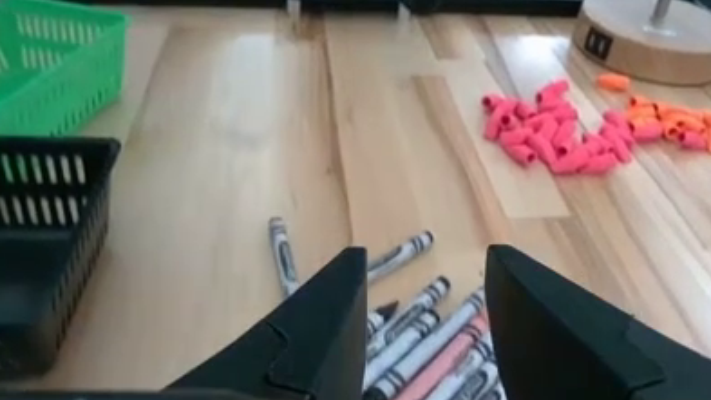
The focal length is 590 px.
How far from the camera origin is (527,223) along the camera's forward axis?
34.2 cm

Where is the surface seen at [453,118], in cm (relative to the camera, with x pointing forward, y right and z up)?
(42.7, 7.2, 6.0)

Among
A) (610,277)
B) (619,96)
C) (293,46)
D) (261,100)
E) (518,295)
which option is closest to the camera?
(518,295)

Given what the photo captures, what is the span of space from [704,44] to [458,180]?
28.5 centimetres

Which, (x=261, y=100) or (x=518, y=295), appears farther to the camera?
(x=261, y=100)

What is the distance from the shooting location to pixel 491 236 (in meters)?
0.332

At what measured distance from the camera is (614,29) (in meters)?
0.493

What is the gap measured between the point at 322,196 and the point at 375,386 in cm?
13.2

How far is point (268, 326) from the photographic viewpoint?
2.90 inches

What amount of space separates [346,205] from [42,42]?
259 millimetres

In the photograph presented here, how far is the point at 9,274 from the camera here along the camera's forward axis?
0.952 ft

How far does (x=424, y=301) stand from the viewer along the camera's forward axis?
28.6cm

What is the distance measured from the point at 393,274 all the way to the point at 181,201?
0.423 ft

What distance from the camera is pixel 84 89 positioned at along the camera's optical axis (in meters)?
0.382

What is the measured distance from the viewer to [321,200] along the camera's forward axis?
348mm

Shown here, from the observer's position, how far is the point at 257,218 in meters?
0.334

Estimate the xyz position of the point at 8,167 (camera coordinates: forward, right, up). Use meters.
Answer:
(0.291, -0.169, 0.016)

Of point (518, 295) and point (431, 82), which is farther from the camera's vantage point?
point (431, 82)

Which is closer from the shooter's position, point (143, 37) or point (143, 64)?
point (143, 64)

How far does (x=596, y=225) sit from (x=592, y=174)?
5.2 cm

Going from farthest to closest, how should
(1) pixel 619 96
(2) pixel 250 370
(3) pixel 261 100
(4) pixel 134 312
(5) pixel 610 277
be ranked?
1. (1) pixel 619 96
2. (3) pixel 261 100
3. (5) pixel 610 277
4. (4) pixel 134 312
5. (2) pixel 250 370

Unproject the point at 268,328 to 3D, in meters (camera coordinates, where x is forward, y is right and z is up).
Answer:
(0.073, -0.010, -0.016)
